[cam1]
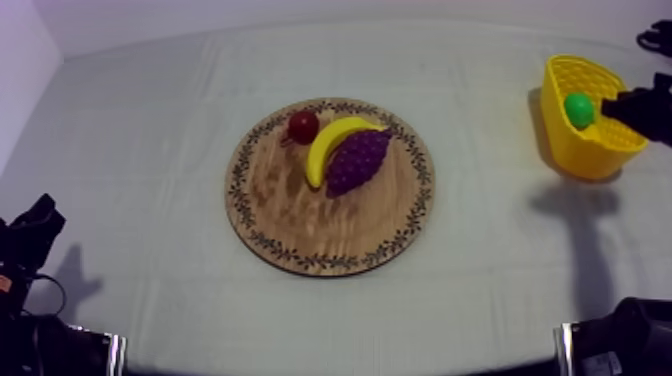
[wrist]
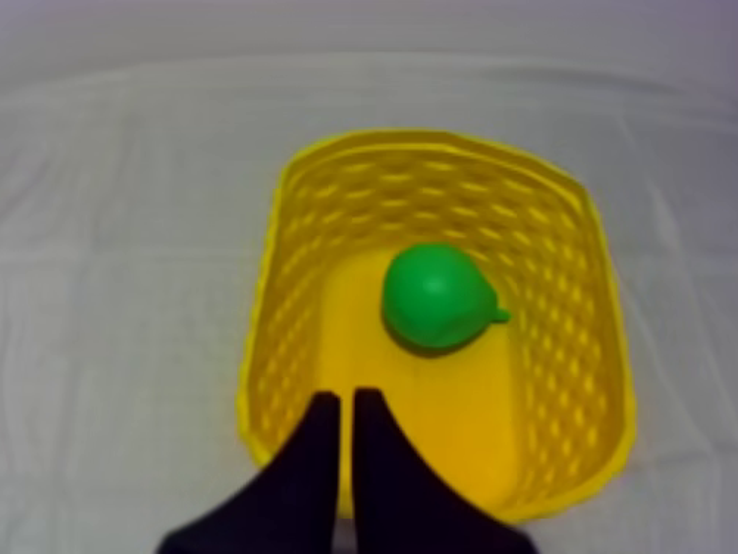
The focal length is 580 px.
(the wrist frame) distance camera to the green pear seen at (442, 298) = 13 in
